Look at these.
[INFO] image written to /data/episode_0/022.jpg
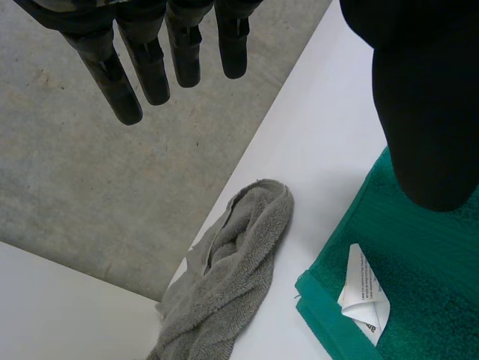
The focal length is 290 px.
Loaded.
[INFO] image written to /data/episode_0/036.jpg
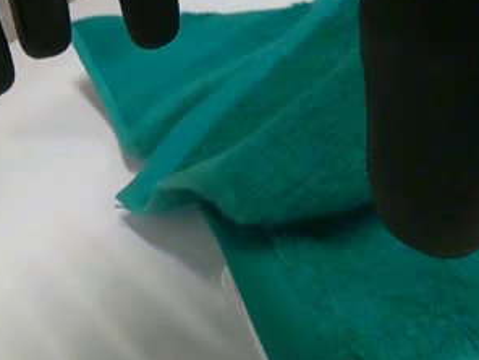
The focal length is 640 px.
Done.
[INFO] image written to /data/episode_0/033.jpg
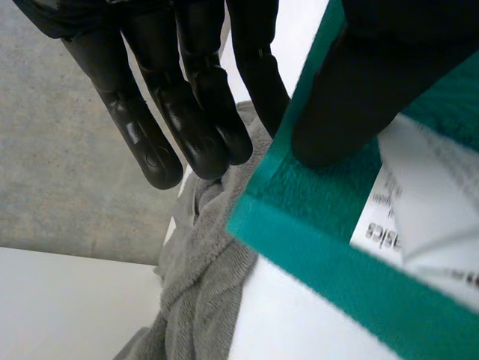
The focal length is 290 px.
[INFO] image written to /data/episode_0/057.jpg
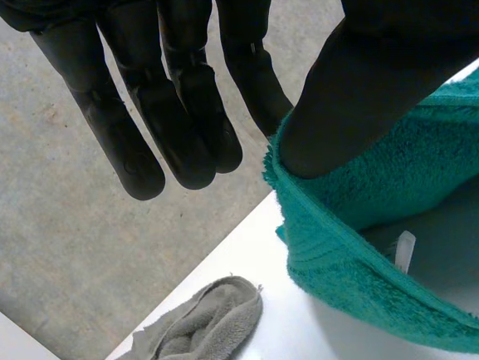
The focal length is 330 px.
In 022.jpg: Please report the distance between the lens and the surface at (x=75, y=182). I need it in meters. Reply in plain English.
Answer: 0.593 m or so.
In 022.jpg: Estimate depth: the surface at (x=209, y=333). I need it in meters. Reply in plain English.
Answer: Roughly 0.309 m from the viewpoint.
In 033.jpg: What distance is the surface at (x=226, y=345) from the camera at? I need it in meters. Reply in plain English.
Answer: Close to 0.265 m.
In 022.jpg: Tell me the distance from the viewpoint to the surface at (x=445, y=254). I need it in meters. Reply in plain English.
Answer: It's 0.167 m away.
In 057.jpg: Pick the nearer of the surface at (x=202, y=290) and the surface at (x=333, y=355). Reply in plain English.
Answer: Going with the surface at (x=333, y=355).
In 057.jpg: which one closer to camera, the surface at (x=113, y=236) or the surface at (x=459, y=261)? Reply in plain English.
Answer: The surface at (x=459, y=261) is the nearer one.
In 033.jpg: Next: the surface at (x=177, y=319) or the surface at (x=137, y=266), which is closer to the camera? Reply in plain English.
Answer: The surface at (x=177, y=319) sits closer.
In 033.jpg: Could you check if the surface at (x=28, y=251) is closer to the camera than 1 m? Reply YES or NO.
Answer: YES.
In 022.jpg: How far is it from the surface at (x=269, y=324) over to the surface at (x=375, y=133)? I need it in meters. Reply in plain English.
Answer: It's about 0.204 m.
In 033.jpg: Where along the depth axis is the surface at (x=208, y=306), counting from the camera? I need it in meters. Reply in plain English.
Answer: The surface at (x=208, y=306) sits about 0.273 m away.
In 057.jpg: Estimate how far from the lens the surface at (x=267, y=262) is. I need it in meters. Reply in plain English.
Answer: Somewhere near 0.446 m.
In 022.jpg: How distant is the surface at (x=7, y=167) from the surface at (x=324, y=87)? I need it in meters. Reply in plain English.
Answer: Around 0.595 m, point to point.
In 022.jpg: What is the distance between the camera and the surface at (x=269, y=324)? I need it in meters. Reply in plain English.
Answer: The depth is 0.272 m.
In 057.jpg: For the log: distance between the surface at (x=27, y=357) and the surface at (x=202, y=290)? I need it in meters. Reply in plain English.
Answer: Looks like 0.372 m.
